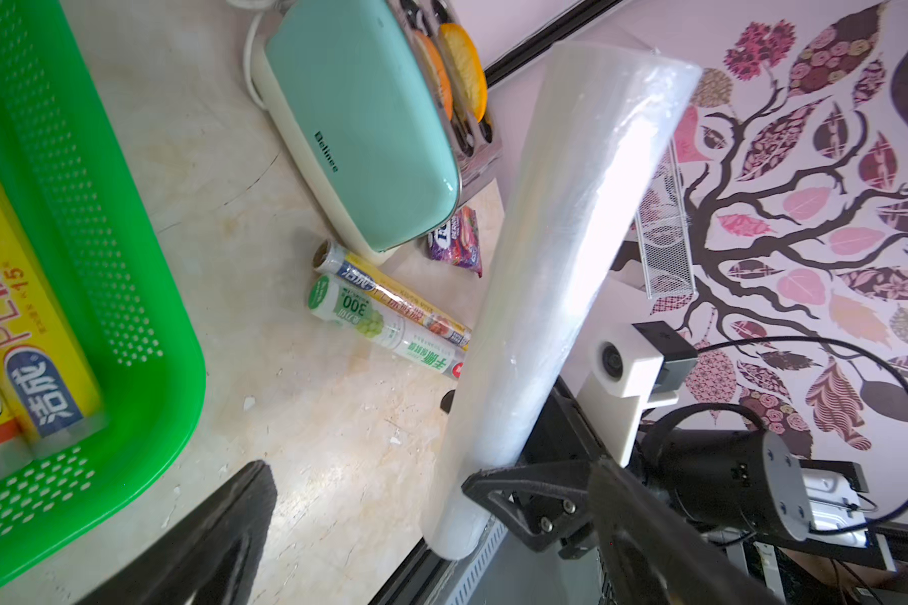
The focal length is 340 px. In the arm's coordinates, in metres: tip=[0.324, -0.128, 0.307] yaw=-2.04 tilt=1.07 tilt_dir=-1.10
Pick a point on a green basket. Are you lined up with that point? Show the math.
Green basket: pixel (112, 273)
Going straight down, the gripper lands at: (173, 435)
Error right in the image ~ -0.067 m
Error up in the image ~ 0.101 m
Image right, in the arm's axes = (cos(yaw), sin(yaw)) = (cos(-2.04), sin(-2.04)) = (-0.452, -0.892)
Image up, in the arm's axes = (-sin(yaw), cos(yaw)) = (0.892, -0.452)
Move = error right * image right + error up * image up = -0.067 * (-0.452, -0.892) + 0.101 * (0.892, -0.452) = (0.120, 0.014) m
Target = tip + move = (0.324, -0.128) + (0.120, 0.014) = (0.444, -0.114) m
Length of the move = sqrt(0.120**2 + 0.014**2) = 0.121 m
Lined up (within 0.02 m)? 0.121 >= 0.02, so no
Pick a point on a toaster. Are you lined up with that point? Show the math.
Toaster: pixel (358, 131)
Going straight down, the gripper lands at: (173, 435)
Error right in the image ~ 0.083 m
Error up in the image ~ 0.279 m
Image right, in the arm's axes = (cos(yaw), sin(yaw)) = (cos(-2.04), sin(-2.04)) = (-0.452, -0.892)
Image up, in the arm's axes = (-sin(yaw), cos(yaw)) = (0.892, -0.452)
Move = error right * image right + error up * image up = 0.083 * (-0.452, -0.892) + 0.279 * (0.892, -0.452) = (0.211, -0.200) m
Target = tip + move = (0.324, -0.128) + (0.211, -0.200) = (0.535, -0.328) m
Length of the move = sqrt(0.211**2 + (-0.200)**2) = 0.291 m
Lined up (within 0.02 m)? 0.291 >= 0.02, so no
